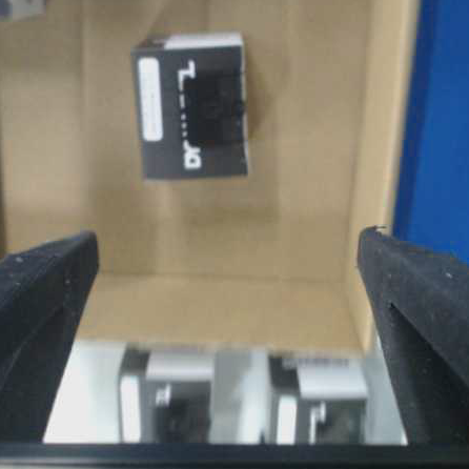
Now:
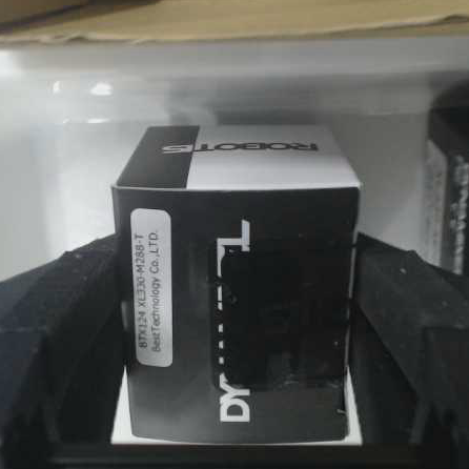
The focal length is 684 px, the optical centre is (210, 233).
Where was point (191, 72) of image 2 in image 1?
hidden
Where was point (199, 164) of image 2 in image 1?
hidden
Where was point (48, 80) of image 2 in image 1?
out of view
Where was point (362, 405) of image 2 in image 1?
moved
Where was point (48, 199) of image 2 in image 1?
out of view
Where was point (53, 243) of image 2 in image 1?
out of view
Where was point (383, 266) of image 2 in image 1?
on the gripper
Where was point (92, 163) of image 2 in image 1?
out of view
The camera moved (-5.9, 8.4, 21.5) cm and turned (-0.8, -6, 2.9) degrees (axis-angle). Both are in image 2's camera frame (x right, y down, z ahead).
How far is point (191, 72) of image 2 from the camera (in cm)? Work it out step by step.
Match in image 1: hidden, so can't triangulate
Depth: about 14.5 cm
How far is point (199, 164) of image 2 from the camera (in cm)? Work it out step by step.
Match in image 1: hidden, so can't triangulate
Depth: about 13.7 cm
